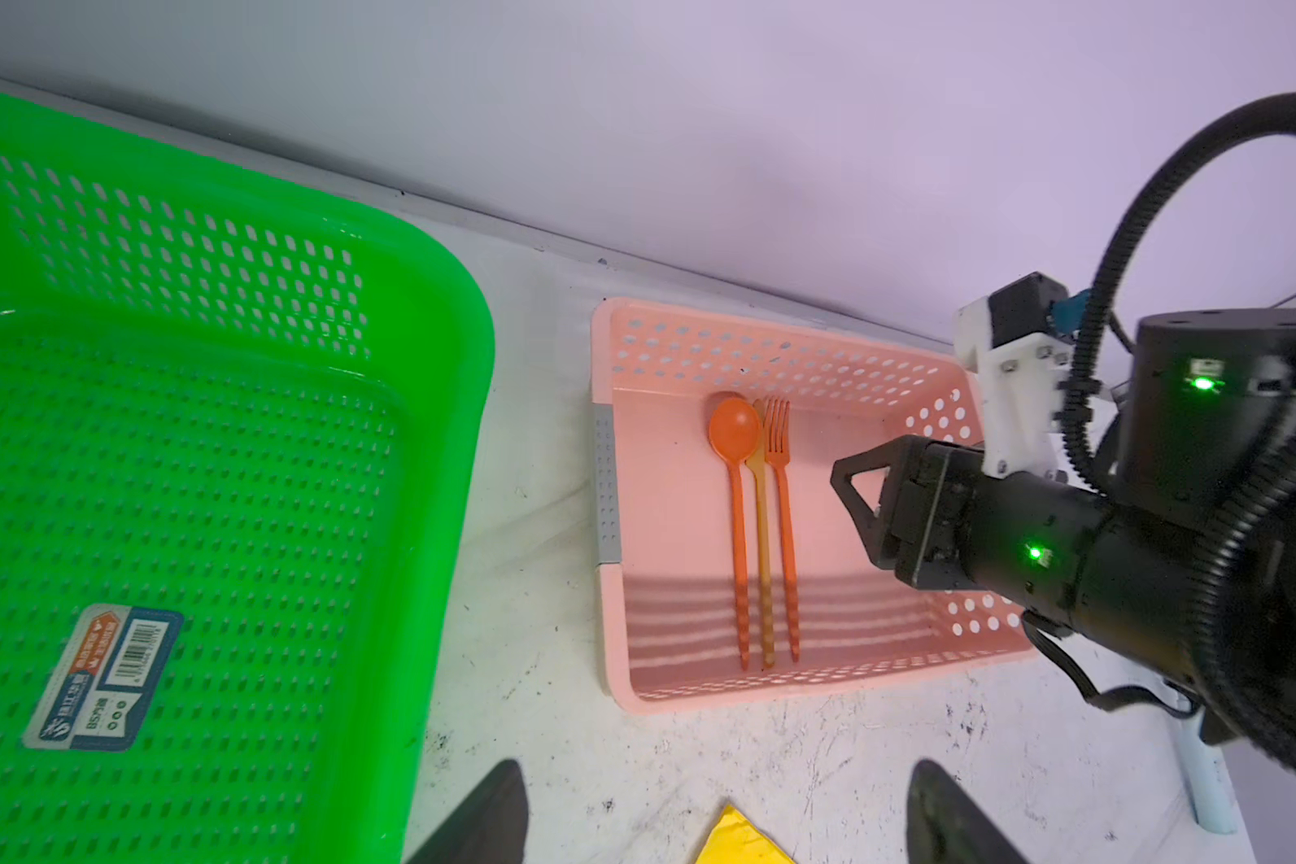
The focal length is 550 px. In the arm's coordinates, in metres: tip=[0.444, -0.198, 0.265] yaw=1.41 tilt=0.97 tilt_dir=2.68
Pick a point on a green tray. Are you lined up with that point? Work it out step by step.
Green tray: at (454, 338)
Going straight down, the gripper lands at: (536, 773)
Gap right in the image ≈ -0.073 m
Gap up in the image ≈ 0.176 m
Image right, in the arm's axes = (cos(yaw), sin(yaw)) = (cos(1.41), sin(1.41)) = (0.160, 0.987)
Image up, in the arm's axes = (-sin(yaw), cos(yaw)) = (-0.987, 0.160)
Move = gap right × image right + gap up × image up = -0.073 × (0.160, 0.987) + 0.176 × (-0.987, 0.160) = (-0.185, -0.044) m
Goal = tip + move = (0.444, -0.198) + (-0.185, -0.044) = (0.259, -0.242) m
Distance to move = √((-0.185)² + (-0.044)²) = 0.190 m
Lined up (within 0.02 m)? 0.190 ≥ 0.02, so no
